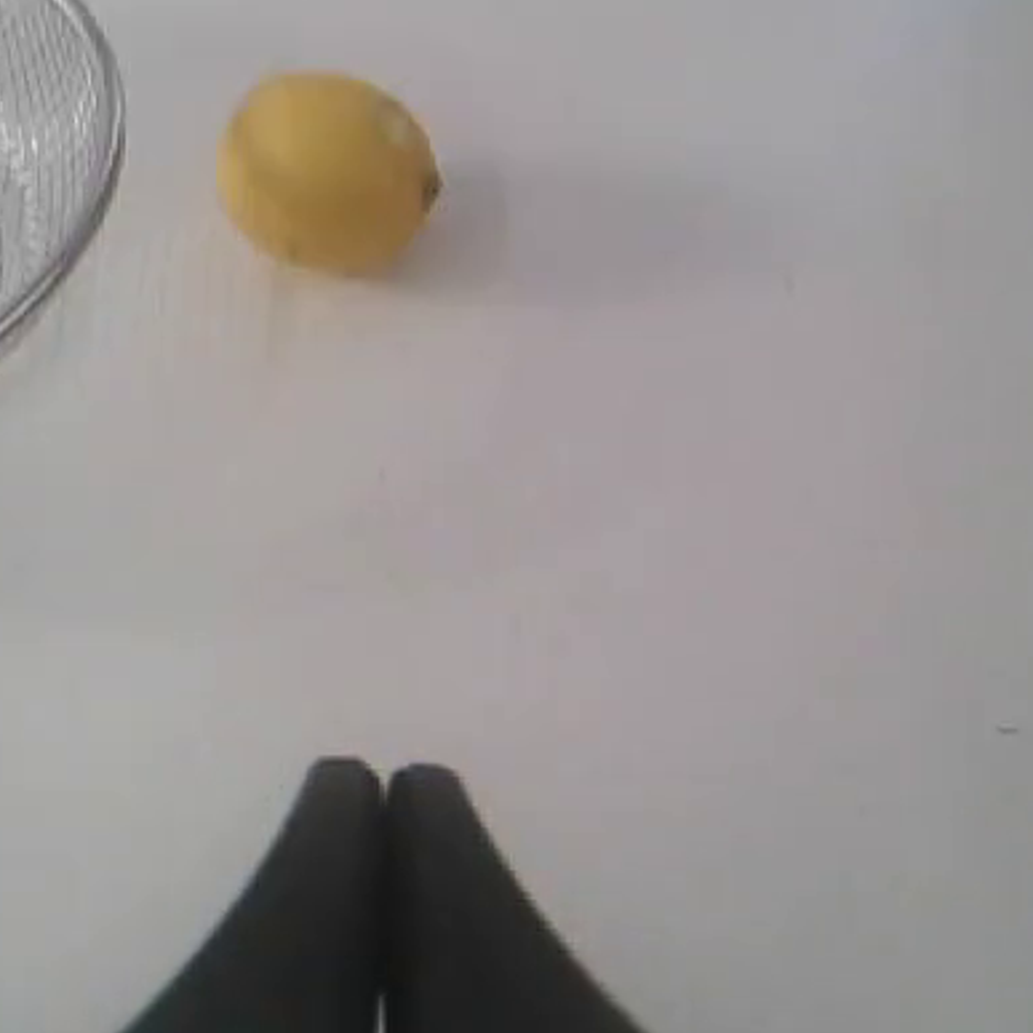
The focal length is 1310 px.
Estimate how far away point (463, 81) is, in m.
0.45
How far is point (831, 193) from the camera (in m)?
0.42
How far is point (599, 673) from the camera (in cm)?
33.9
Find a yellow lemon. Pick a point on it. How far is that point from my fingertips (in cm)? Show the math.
Where the fingertips would meet: pixel (377, 864), depth ~ 12.0 cm
Yellow lemon: pixel (324, 172), depth ~ 37.9 cm
Forward = object depth - fingertip depth = 37.9 - 12.0 = 25.9 cm
Right of the fingertips ~ -1.6 cm
Down from the fingertips ~ -13.1 cm
Total distance = sqrt(forward**2 + right**2 + down**2) = sqrt(25.9**2 + (-1.6)**2 + (-13.1)**2) = 29.1 cm
